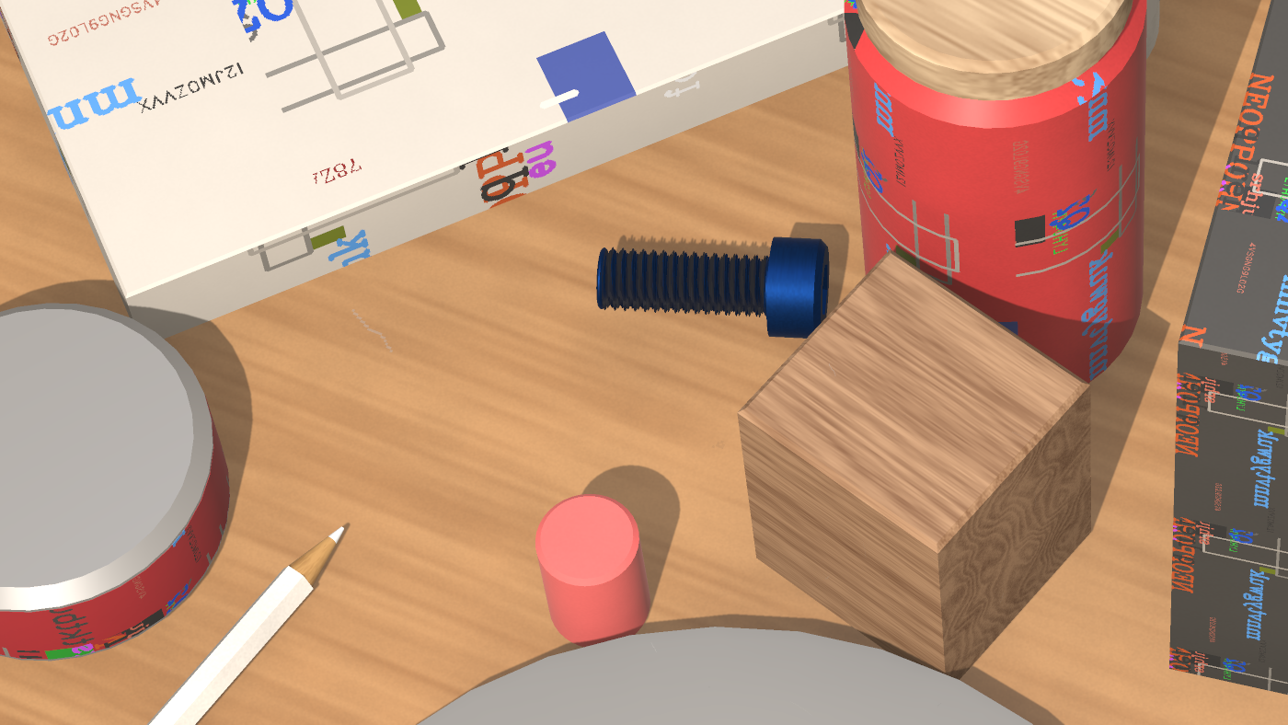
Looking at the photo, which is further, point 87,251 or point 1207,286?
point 87,251

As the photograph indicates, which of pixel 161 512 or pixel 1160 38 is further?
pixel 1160 38

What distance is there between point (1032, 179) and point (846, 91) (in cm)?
15.4

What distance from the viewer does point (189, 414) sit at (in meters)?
1.172

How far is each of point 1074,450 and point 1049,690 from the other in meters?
0.064

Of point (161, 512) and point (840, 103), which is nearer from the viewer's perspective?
point (161, 512)

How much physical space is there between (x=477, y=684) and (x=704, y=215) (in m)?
0.141

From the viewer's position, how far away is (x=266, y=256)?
1211 mm

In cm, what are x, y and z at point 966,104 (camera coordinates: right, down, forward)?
(7.2, -5.7, 107.8)

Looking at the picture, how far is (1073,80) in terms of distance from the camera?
1.078 m

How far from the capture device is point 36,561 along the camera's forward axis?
115.5cm

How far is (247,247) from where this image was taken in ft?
3.956

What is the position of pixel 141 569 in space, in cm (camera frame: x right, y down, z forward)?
(-12.0, 4.9, 115.6)

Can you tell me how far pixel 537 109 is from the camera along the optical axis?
3.999 feet

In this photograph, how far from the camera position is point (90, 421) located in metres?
1.173

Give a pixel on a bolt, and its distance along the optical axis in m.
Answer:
(724, 283), 1.199 m

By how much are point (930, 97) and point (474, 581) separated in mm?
185

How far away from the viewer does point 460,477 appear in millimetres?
1197
